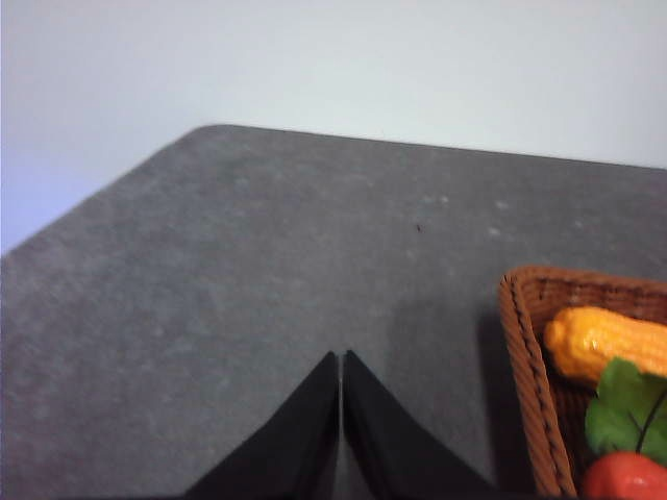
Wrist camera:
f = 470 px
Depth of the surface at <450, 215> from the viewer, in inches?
roughly 20.7 in
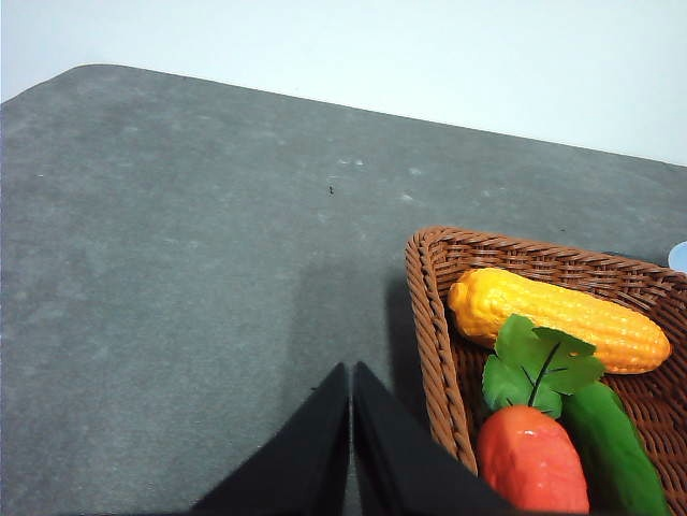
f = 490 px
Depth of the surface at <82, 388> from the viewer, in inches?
roughly 9.6 in
